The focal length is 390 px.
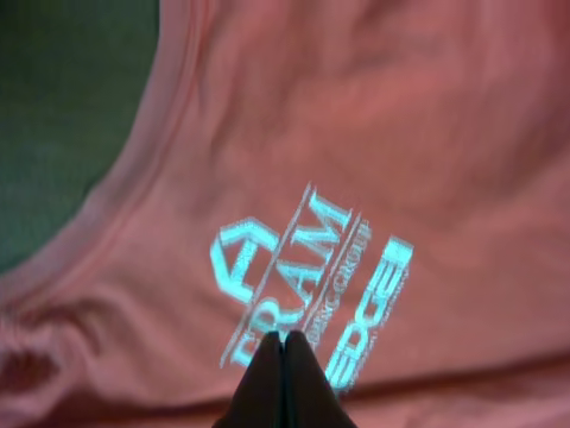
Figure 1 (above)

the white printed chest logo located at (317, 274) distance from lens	21.2 cm
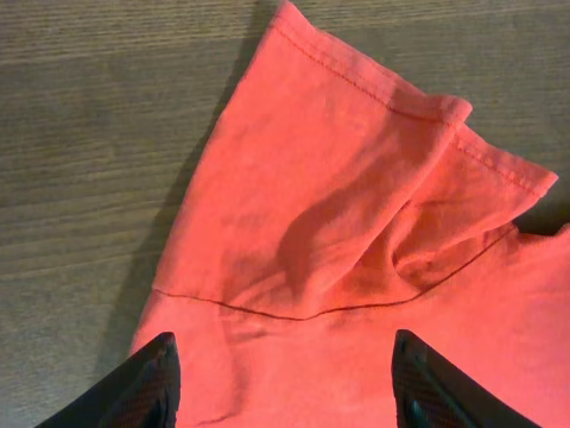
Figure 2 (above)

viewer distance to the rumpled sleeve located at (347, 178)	21.9 cm
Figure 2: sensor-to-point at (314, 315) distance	21.2 cm
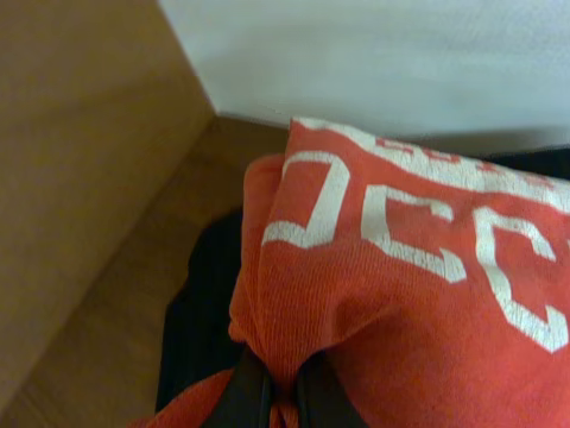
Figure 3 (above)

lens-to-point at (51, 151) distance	32.5 cm
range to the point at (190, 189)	43.3 cm
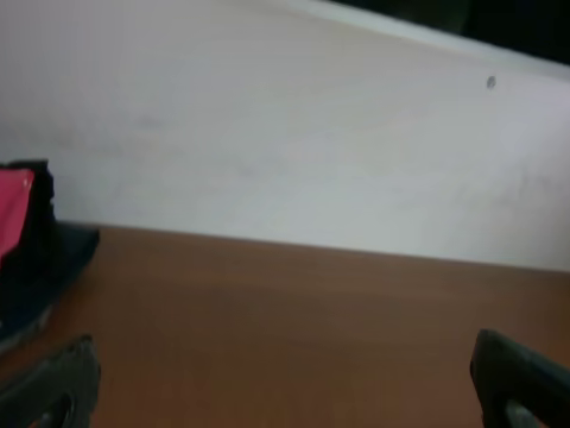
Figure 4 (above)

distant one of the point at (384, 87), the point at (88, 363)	the point at (384, 87)
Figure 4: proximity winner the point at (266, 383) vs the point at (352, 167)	the point at (266, 383)
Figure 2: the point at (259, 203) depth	21.0 cm
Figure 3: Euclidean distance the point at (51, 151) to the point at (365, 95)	27.7 cm
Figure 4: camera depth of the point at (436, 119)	64.7 cm
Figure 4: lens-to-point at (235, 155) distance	60.4 cm
